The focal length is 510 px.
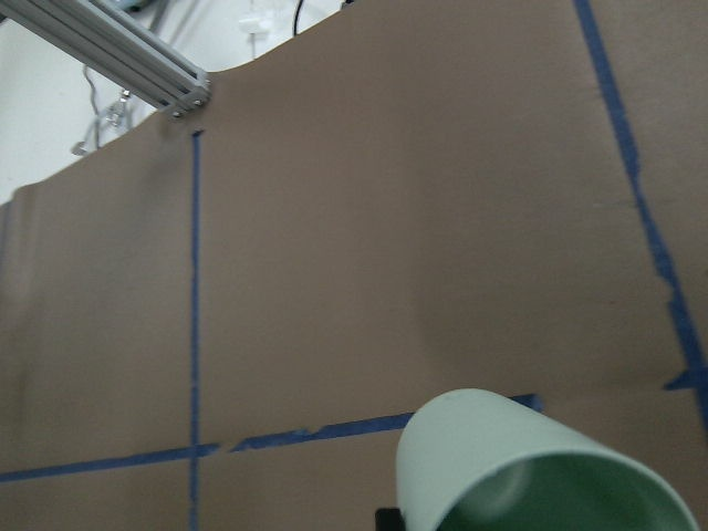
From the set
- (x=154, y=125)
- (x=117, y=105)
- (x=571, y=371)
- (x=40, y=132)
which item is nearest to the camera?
(x=571, y=371)

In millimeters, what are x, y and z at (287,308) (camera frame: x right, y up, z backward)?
(-60, -39, -450)

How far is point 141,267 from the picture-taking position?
56.9 centimetres

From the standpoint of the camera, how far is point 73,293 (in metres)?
0.623

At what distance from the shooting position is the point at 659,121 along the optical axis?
1.093ft

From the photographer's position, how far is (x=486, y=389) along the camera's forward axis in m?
0.344

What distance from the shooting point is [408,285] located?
15.57 inches

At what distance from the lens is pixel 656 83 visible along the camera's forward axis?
13.39 inches

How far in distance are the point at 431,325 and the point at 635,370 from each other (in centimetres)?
13.3

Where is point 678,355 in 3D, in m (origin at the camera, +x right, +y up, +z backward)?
(0.187, -0.053, -0.296)

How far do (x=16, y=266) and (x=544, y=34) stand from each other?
0.720 metres

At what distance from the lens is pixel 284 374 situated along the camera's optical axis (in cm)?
43.3

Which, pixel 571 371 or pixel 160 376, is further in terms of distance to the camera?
pixel 160 376

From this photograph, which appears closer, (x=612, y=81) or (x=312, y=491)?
(x=612, y=81)

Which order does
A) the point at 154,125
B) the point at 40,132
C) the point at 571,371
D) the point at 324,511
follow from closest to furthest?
the point at 571,371, the point at 324,511, the point at 154,125, the point at 40,132

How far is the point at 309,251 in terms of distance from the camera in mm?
454

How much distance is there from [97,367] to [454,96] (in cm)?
46.5

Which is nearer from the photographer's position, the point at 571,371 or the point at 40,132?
the point at 571,371

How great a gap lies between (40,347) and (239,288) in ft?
1.065

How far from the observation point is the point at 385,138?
0.443m

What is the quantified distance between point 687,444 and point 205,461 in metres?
0.368

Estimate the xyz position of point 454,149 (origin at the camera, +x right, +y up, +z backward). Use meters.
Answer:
(0.078, 0.090, -0.405)

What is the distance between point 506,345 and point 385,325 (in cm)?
9.4
